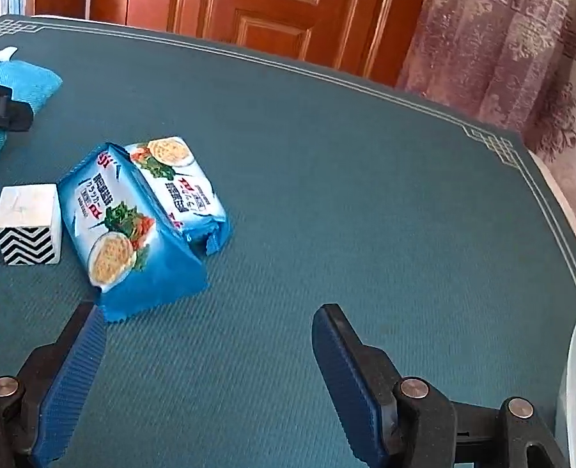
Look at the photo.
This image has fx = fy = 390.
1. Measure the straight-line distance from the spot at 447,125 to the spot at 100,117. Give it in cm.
I get 37.5 cm.
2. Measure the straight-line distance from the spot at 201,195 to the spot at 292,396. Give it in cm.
I get 11.3 cm.
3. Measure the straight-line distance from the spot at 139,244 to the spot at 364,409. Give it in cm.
I get 11.7 cm.
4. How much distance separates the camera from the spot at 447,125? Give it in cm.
43.0 cm, roughly.
